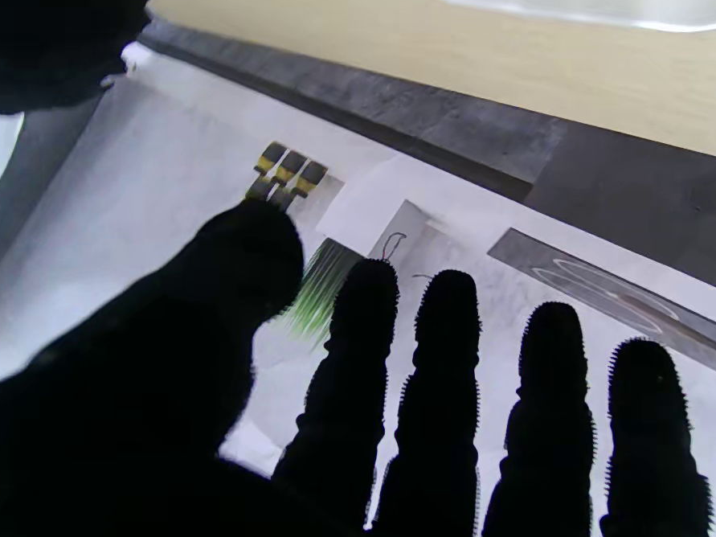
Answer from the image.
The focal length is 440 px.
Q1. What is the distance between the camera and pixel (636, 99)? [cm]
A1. 31.1

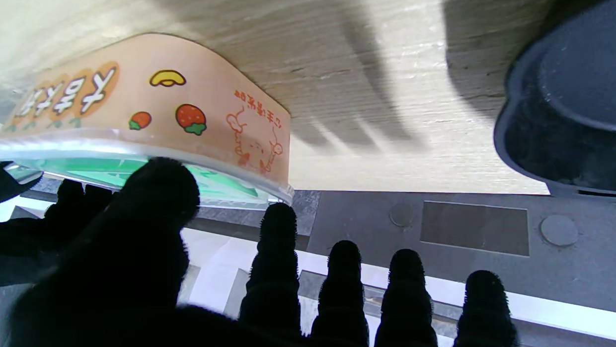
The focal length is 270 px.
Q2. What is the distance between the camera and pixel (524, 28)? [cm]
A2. 9.1

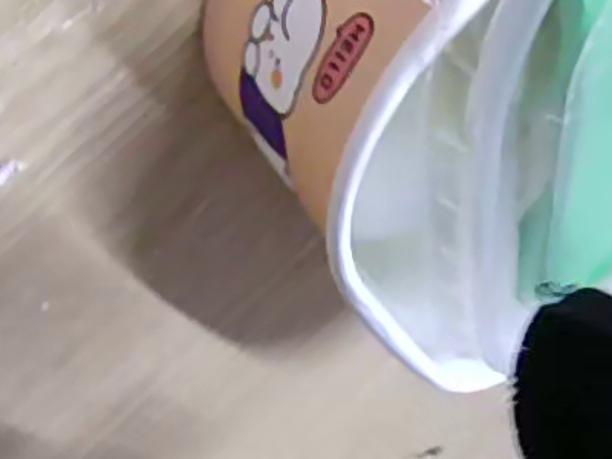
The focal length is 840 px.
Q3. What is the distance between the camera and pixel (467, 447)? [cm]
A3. 35.9

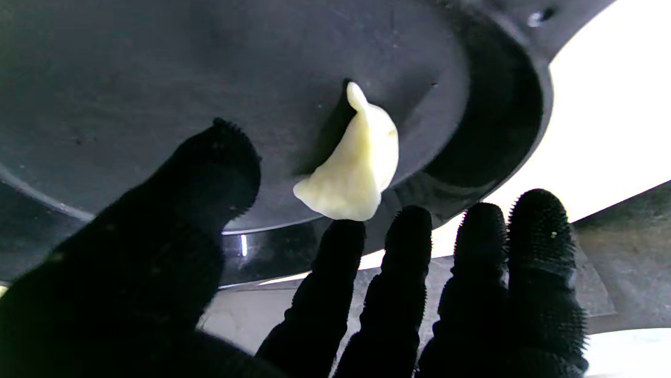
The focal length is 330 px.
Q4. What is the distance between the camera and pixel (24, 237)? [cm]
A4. 13.1

